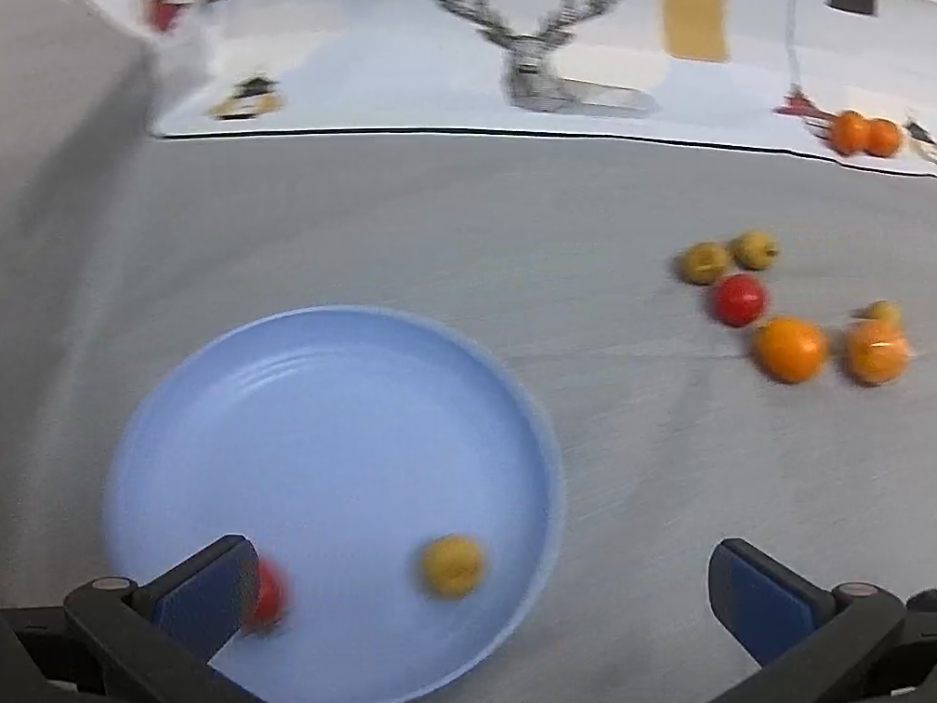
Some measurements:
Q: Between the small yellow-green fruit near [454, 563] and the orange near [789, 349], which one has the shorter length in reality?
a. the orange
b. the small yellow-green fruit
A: b
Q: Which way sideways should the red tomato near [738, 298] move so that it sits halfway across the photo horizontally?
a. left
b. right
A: a
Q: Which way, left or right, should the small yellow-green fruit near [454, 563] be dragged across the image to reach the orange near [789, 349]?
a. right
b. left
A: a
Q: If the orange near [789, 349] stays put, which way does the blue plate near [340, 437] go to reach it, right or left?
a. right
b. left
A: a
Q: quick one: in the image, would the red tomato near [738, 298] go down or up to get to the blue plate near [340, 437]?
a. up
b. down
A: b
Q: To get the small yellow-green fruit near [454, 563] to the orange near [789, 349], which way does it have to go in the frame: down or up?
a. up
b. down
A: a
